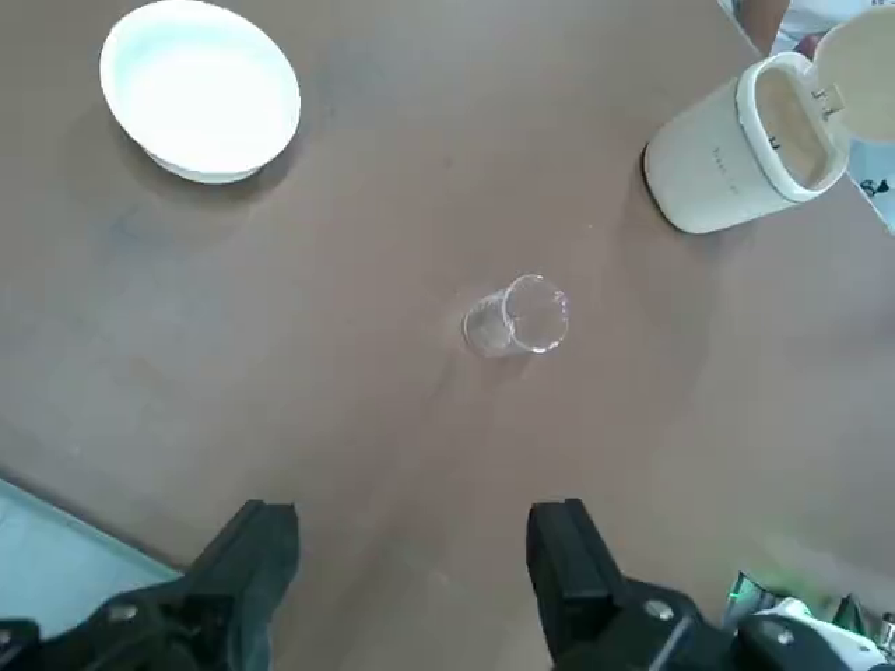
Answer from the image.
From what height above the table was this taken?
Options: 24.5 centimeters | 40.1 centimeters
40.1 centimeters
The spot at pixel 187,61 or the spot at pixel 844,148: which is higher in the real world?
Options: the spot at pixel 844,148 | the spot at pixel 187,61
the spot at pixel 844,148
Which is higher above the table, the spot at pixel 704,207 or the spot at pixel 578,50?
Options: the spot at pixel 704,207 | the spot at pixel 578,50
the spot at pixel 704,207
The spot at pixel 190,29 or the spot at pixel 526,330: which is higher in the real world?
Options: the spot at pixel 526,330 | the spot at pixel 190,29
the spot at pixel 190,29
